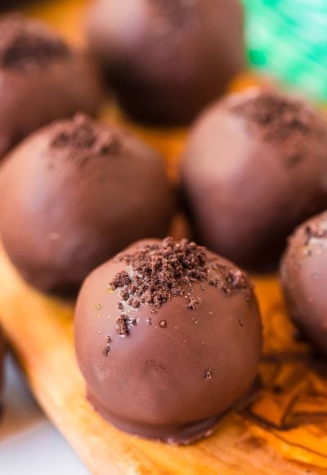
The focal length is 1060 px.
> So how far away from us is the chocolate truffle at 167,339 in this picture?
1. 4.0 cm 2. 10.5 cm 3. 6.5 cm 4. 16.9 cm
4
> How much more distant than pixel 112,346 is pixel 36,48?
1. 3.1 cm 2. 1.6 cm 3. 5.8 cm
3
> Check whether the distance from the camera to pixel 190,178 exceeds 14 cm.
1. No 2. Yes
2
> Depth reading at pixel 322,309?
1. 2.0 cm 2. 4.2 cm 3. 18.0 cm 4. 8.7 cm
3
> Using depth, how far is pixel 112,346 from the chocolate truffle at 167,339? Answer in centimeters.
0.9 cm.
